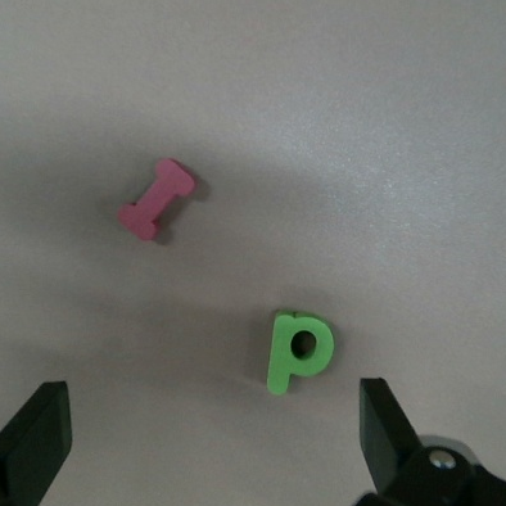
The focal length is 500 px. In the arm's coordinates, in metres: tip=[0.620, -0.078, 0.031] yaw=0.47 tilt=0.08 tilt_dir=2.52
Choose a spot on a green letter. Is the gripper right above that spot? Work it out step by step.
Green letter: pixel (289, 361)
Going straight down, the gripper lands at: (223, 349)
Gap right in the image ≈ 0.025 m
Gap up in the image ≈ -0.003 m
Image right, in the arm's axes = (cos(yaw), sin(yaw)) = (cos(0.47), sin(0.47)) = (0.892, 0.453)
Image up, in the arm's axes = (-sin(yaw), cos(yaw)) = (-0.453, 0.892)
Move = gap right × image right + gap up × image up = 0.025 × (0.892, 0.453) + (-0.003) × (-0.453, 0.892) = (0.024, 0.009) m
New position = tip + move = (0.620, -0.078) + (0.024, 0.009) = (0.644, -0.069) m
Length of the move = √(0.024² + 0.009²) = 0.026 m
Lined up (within 0.02 m)? 0.026 ≥ 0.02, so no
